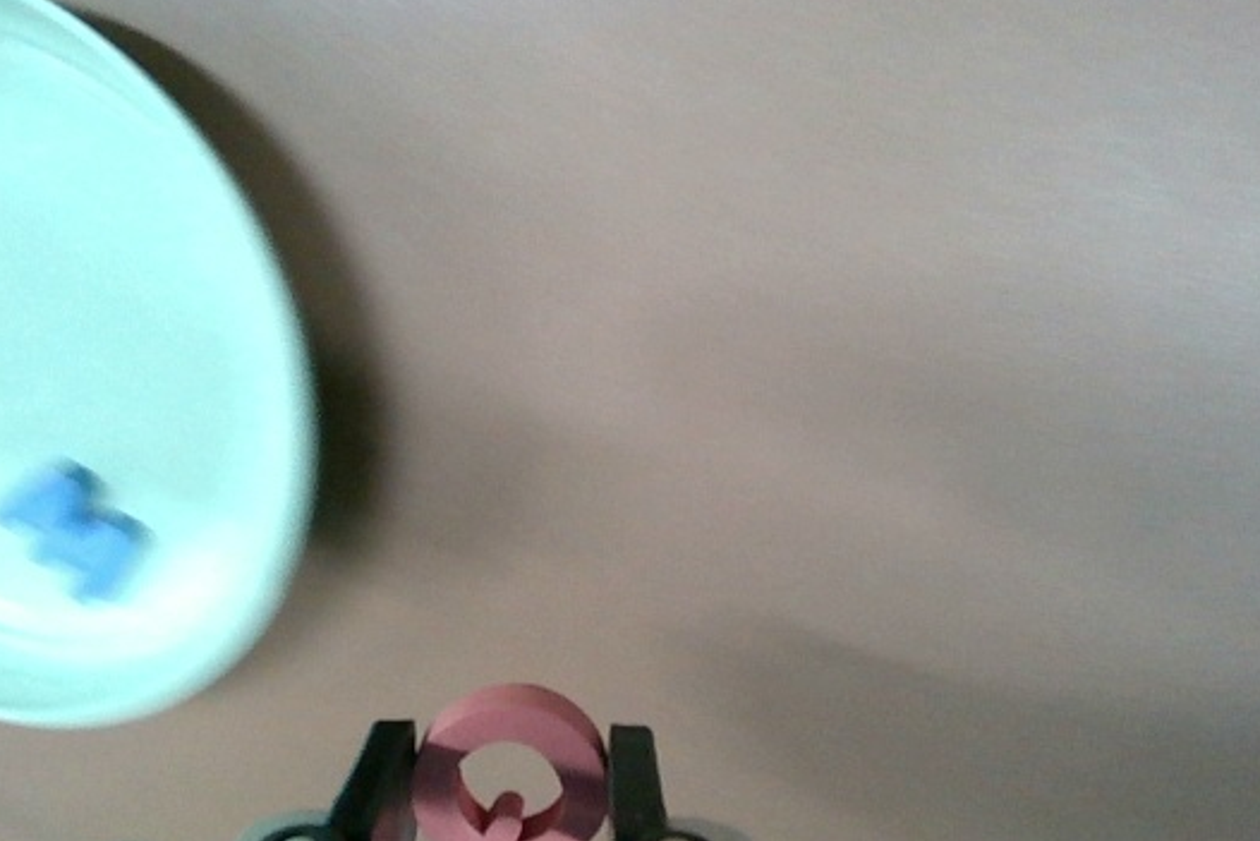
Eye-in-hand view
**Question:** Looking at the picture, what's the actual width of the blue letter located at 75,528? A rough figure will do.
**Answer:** 25 mm

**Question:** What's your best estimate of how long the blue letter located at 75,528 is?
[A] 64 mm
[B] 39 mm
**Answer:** B

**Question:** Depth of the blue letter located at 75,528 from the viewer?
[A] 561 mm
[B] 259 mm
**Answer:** B

